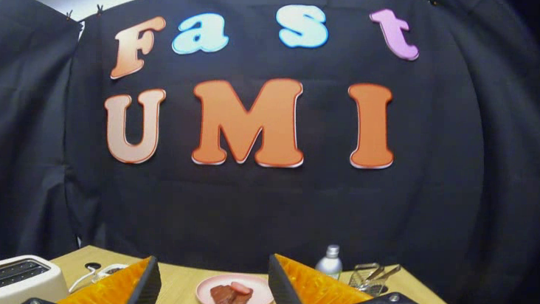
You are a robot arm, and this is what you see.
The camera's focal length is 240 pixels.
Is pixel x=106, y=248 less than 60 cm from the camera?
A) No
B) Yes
A
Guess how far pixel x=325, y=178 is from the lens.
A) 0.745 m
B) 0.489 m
A
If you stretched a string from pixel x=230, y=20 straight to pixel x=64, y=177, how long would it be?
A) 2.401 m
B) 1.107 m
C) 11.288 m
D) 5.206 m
B
